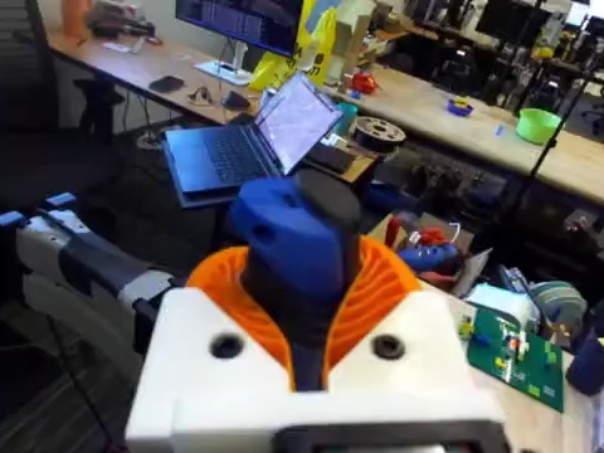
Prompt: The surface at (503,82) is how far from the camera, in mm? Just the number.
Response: 4782

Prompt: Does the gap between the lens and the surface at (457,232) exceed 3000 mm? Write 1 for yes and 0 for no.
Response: 0

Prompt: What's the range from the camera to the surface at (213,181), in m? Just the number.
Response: 1.040

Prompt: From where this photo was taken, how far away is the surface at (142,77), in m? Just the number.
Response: 1.744

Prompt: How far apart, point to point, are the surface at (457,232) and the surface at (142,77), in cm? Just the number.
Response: 128.4

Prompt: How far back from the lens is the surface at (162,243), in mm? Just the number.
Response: 2141

